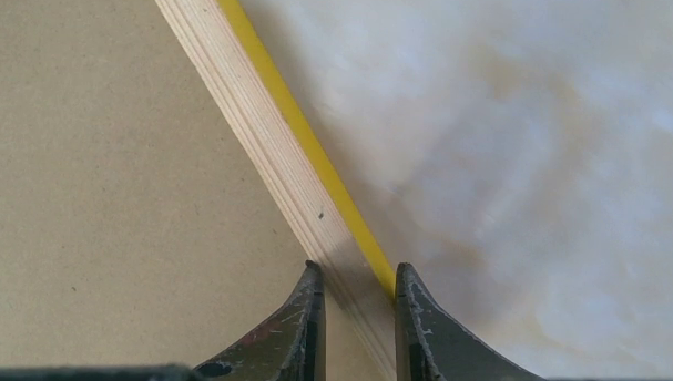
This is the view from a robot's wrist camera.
**Question:** I'm trying to figure out if point column 537, row 218 or point column 132, row 307 is closer to the camera. Which?
**Answer:** point column 537, row 218

**Question:** What's the z-distance of point column 414, row 178 from the camera (mm)?
**Answer:** ~151 mm

**Question:** Compute the depth of point column 407, row 6 in camera coordinates. Measure in mm.
**Answer:** ~140 mm

**Question:** How far off is point column 550, row 26 from whoever took this picture (mm)?
**Answer:** ~134 mm

**Question:** What is the Euclidean distance between point column 537, row 218 and point column 601, row 179 (mm)?
**Answer:** ~23 mm

